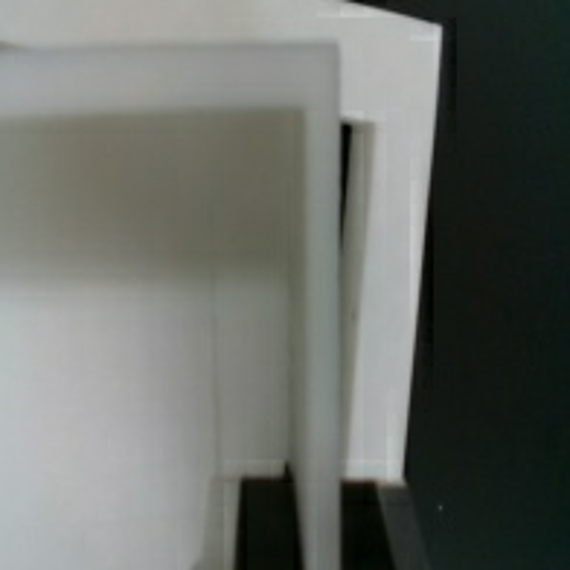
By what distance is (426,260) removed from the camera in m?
0.19

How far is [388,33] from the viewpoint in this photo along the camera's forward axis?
0.486 feet

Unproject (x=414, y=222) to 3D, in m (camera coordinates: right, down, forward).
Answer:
(0.043, -0.012, 0.155)

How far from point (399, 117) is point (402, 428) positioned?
6.0 cm

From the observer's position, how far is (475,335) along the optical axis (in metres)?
0.19

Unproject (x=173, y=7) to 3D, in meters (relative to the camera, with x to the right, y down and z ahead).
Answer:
(-0.034, -0.048, 0.139)

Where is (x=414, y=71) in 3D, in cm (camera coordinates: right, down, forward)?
(4.2, -3.9, 15.0)

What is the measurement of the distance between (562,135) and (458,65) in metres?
0.05

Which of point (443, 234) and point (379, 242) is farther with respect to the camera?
point (443, 234)

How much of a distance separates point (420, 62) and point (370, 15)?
19mm

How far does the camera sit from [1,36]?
0.13m

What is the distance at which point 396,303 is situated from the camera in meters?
0.16

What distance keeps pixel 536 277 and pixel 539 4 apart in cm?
6.2

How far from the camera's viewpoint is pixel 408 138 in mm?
152

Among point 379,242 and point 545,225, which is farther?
point 545,225

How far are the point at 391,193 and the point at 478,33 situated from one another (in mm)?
63

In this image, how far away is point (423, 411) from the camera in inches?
7.65

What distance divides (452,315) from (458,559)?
62mm

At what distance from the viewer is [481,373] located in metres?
0.20

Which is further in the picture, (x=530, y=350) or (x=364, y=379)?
(x=530, y=350)

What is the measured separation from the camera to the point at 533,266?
194mm
